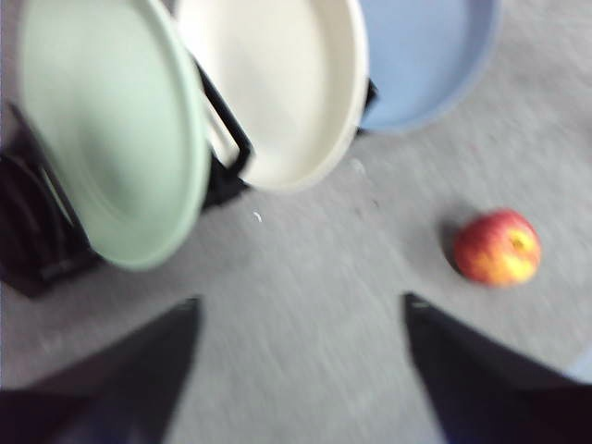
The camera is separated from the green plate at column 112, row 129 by 0.29 m.
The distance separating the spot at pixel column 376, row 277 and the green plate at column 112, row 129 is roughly 0.26 m.
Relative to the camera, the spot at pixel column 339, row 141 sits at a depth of 0.31 m.
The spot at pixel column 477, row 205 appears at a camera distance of 0.48 m.
